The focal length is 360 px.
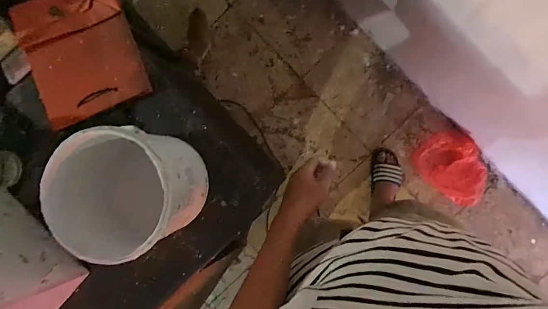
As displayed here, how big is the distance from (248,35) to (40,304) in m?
1.059

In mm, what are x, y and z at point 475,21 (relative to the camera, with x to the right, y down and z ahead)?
(490, -324, 867)

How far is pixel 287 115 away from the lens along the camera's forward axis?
4.788ft

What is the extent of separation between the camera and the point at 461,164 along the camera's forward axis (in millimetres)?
1382

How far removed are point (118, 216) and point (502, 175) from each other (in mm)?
1391

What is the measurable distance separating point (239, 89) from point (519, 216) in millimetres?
1214

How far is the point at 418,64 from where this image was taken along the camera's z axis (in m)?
1.381

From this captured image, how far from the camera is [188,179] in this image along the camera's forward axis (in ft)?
1.874

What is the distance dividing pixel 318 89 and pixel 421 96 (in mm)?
414

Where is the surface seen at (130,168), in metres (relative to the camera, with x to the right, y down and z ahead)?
(-0.250, 0.025, 0.623)

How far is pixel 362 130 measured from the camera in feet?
4.740

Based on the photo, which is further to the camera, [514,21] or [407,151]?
[407,151]

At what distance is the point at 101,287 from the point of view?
883 millimetres

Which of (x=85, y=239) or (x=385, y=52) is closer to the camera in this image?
(x=85, y=239)

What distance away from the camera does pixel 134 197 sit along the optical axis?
2.109 ft

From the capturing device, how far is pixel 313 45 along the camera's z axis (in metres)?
1.415

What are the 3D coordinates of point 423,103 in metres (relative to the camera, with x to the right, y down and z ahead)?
(0.587, -0.202, 1.404)

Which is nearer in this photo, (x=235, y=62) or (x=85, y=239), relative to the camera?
(x=85, y=239)

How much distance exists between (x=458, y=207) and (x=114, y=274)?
1.243 meters

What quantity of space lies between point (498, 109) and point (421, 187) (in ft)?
1.335

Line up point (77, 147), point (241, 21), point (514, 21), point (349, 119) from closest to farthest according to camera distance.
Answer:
point (77, 147) → point (514, 21) → point (241, 21) → point (349, 119)

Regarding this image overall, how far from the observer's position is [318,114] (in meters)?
1.457

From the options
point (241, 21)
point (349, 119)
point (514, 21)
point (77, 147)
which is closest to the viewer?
point (77, 147)
